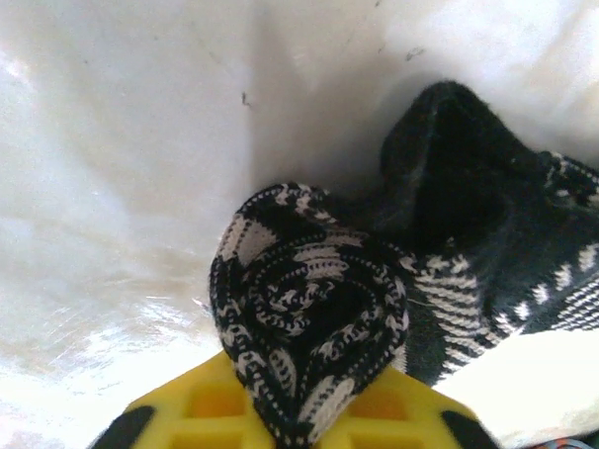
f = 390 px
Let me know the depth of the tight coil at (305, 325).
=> Close to 7.9 cm.
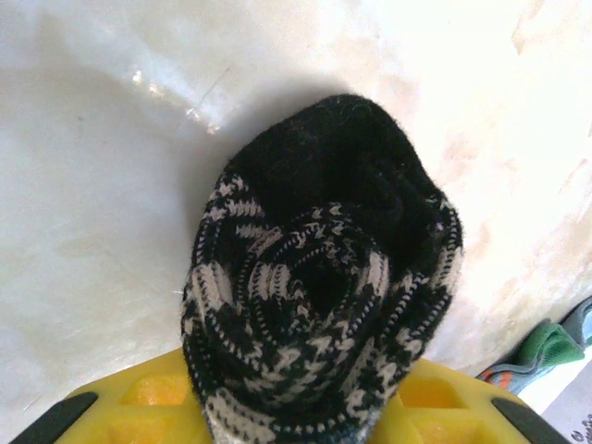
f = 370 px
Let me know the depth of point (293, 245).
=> Close to 7.6 cm.
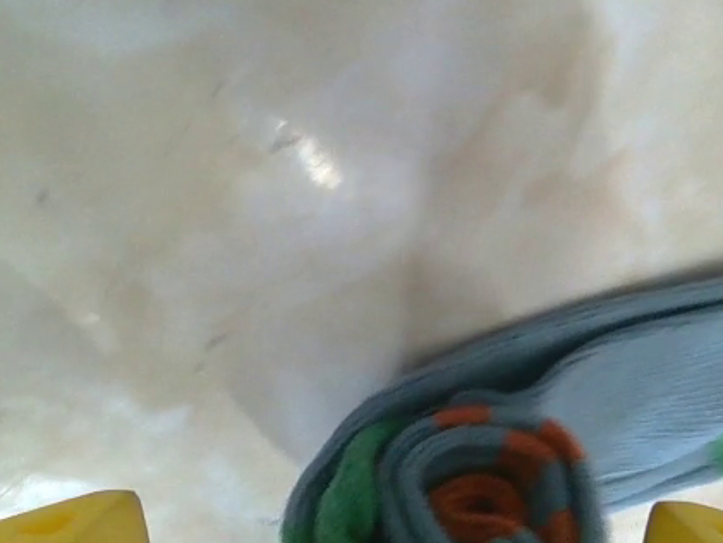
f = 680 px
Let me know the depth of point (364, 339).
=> Close to 12.2 cm.
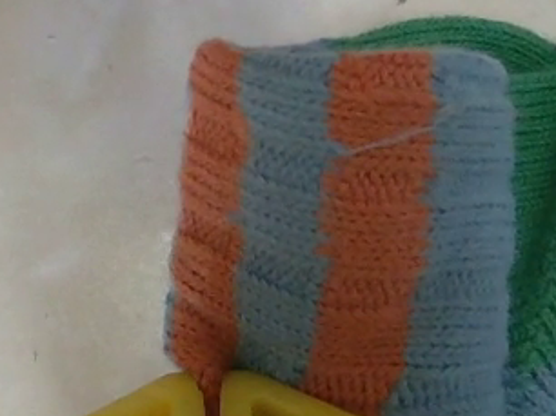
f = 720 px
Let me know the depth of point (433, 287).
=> Close to 9.0 cm.
